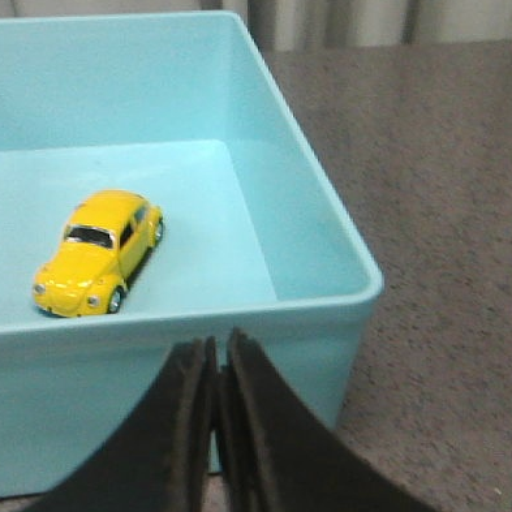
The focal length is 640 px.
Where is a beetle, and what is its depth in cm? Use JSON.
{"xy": [98, 252], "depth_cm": 35.2}
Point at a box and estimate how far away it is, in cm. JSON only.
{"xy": [317, 231], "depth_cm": 28.9}
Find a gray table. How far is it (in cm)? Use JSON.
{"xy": [499, 211], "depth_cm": 45.1}
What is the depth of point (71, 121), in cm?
50.1
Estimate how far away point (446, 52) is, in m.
0.69
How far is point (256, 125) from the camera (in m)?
0.41
